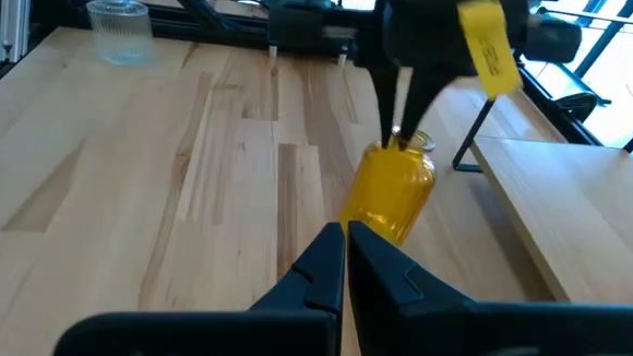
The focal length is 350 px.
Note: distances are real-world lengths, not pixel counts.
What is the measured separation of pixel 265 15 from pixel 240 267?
0.498m

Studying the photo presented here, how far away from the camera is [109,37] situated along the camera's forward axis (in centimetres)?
42.8

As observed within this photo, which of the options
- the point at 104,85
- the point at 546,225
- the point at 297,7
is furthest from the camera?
the point at 104,85

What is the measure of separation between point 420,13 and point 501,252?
0.831 ft

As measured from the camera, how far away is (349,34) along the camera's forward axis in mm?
226

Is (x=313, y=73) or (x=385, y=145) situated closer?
(x=385, y=145)

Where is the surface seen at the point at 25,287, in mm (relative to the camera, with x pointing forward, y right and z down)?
(241, -201, 76)

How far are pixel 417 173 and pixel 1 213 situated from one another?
329 millimetres

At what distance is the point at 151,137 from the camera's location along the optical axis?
14.46 inches

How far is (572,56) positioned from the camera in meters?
0.201

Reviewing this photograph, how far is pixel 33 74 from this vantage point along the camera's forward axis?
0.409m

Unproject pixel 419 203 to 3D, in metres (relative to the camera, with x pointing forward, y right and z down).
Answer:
(0.282, 0.081, 0.020)

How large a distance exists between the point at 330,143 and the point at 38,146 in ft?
0.959

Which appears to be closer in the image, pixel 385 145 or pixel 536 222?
pixel 385 145

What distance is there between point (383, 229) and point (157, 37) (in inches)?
17.63

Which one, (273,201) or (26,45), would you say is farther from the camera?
(26,45)

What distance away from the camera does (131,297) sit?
0.815ft

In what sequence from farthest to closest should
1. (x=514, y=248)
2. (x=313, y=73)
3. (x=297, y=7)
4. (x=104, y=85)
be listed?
(x=313, y=73) → (x=104, y=85) → (x=514, y=248) → (x=297, y=7)

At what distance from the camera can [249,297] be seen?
26.4 centimetres

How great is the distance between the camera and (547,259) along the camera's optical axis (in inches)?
11.04

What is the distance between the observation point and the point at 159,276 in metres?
0.263

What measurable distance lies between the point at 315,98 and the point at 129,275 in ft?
1.011

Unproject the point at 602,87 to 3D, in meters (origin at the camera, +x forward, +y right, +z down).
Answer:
(2.734, 2.206, -0.695)
